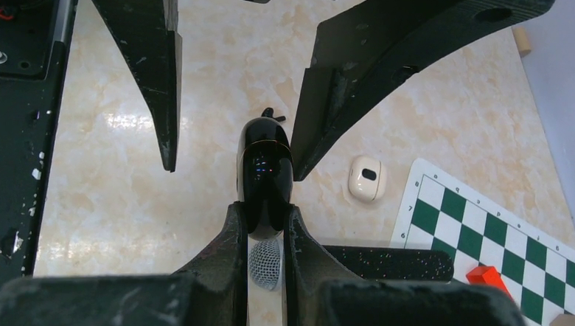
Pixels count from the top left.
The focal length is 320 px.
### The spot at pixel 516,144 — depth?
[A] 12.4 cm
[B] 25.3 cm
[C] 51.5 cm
C

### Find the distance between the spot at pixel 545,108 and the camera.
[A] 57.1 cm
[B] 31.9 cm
A

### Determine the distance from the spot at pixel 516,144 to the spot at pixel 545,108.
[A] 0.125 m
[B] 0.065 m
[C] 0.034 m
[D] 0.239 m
A

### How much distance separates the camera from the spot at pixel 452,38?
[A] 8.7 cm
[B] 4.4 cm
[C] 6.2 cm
A

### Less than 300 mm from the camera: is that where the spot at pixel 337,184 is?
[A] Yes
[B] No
B

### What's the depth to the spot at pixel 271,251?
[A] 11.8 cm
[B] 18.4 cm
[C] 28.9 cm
C

